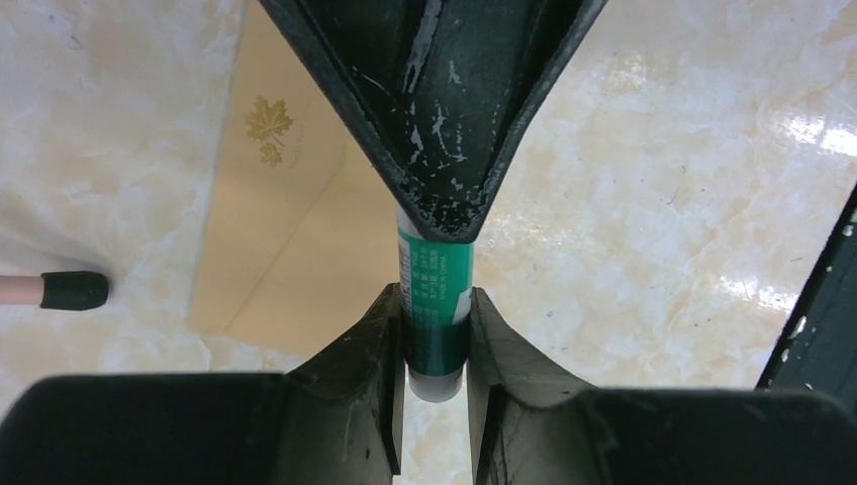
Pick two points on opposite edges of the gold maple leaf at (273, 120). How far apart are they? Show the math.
Real span: about 2.2 cm
Edges: (246, 116), (290, 124)
Span in pixels = sqrt((290 - 246)^2 + (124 - 116)^2) = 45 px
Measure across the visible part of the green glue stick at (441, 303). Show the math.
Real span: about 1.8 cm
Edges: (402, 306), (470, 302)
Span in pixels = sqrt((470 - 402)^2 + (306 - 302)^2) = 68 px
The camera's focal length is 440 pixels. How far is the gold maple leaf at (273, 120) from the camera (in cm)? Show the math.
Distance from the camera = focal length * real span / span in pixels = 440 * 2.2 / 45 = 21.5 cm
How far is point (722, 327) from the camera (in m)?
0.246
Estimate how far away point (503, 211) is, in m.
0.228
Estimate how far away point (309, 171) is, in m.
0.218
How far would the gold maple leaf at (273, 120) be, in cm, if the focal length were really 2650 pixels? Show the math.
Distance from the camera = focal length * real span / span in pixels = 2650 * 2.2 / 45 = 129.6 cm
